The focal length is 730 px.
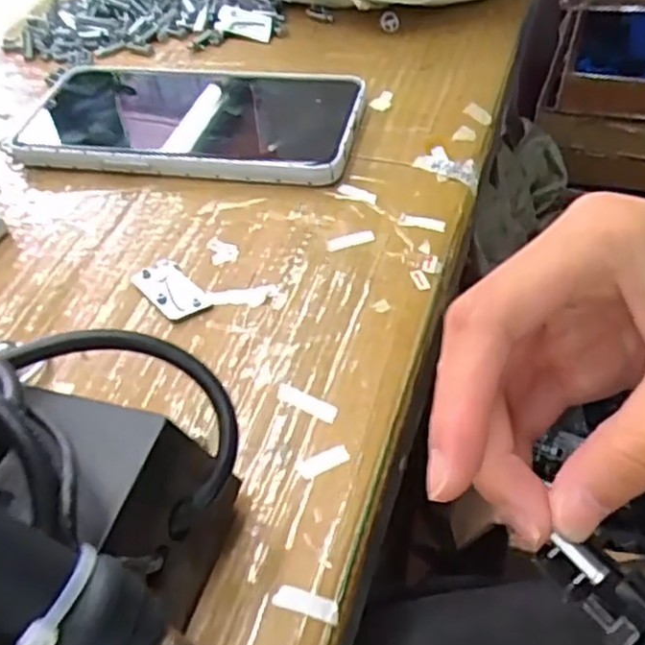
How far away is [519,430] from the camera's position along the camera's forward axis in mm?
207

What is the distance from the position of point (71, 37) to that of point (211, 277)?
9.02 inches

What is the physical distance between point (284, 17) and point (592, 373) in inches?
12.54

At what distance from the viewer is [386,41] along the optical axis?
1.338 ft

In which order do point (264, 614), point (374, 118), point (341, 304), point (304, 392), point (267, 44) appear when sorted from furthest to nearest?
point (267, 44)
point (374, 118)
point (341, 304)
point (304, 392)
point (264, 614)

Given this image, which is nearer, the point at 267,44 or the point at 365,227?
the point at 365,227

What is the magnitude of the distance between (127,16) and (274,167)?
0.190m

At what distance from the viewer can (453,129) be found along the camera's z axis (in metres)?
0.352

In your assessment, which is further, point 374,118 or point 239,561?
point 374,118

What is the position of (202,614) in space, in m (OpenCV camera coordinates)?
(-0.034, 0.082, 0.205)

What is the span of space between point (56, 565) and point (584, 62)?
92.2 cm

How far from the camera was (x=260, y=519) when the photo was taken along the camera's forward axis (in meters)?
0.226

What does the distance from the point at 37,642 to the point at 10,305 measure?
195 mm

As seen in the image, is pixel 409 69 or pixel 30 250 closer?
pixel 30 250

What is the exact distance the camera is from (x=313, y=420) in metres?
0.246

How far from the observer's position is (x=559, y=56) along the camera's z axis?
0.958m

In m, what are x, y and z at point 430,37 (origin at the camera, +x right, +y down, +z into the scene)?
(0.061, -0.160, 0.406)

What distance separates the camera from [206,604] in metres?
0.208

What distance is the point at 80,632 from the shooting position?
0.442ft

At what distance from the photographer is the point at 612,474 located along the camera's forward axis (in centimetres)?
16.9

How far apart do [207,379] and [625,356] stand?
11.7cm

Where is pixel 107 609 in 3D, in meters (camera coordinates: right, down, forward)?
(-0.041, 0.055, 0.140)

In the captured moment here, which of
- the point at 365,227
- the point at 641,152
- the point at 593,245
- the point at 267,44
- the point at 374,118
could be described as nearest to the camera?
the point at 593,245
